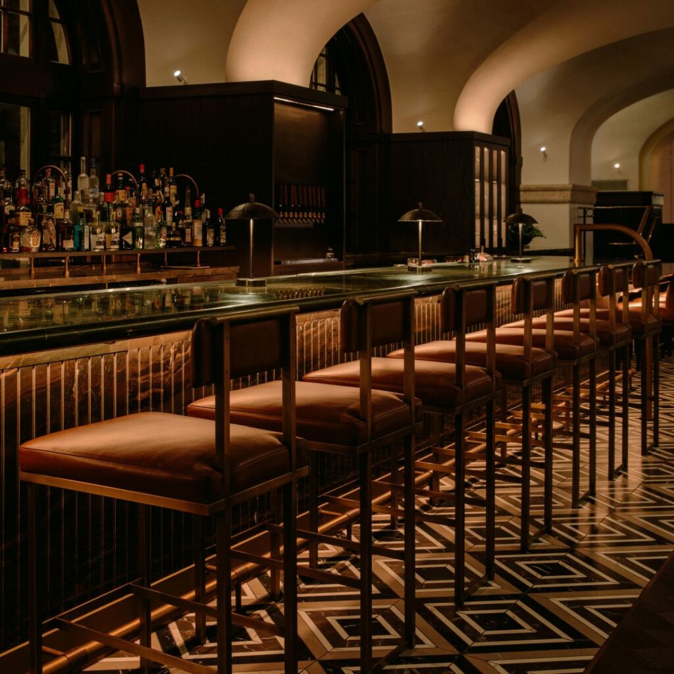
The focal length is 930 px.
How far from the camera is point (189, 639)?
319cm

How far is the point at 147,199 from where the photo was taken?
6168 mm

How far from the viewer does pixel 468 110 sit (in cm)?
1049

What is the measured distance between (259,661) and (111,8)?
16.4ft

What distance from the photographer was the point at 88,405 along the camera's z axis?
305 cm

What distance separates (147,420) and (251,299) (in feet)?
2.71

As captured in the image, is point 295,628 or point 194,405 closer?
point 295,628

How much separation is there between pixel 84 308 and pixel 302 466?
92cm

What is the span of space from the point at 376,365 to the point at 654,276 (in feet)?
9.80

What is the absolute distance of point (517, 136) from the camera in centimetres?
1280

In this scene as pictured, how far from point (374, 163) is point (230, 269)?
3.86 meters

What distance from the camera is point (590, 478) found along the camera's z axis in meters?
4.89

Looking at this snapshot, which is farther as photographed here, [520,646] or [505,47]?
[505,47]

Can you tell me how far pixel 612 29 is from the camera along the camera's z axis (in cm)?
1034

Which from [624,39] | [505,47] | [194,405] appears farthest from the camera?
[624,39]

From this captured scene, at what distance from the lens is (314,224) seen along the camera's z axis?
777cm

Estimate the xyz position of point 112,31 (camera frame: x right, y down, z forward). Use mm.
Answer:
(-1576, -2150, 6562)

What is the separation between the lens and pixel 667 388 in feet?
26.8

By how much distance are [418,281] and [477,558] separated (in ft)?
4.14

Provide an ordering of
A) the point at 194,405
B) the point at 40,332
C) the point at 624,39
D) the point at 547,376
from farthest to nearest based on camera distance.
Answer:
the point at 624,39
the point at 547,376
the point at 194,405
the point at 40,332

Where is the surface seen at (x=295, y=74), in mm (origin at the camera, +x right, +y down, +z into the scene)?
(-337, -2150, 7648)

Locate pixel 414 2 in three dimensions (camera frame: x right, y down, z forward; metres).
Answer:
(0.75, -3.20, 8.92)
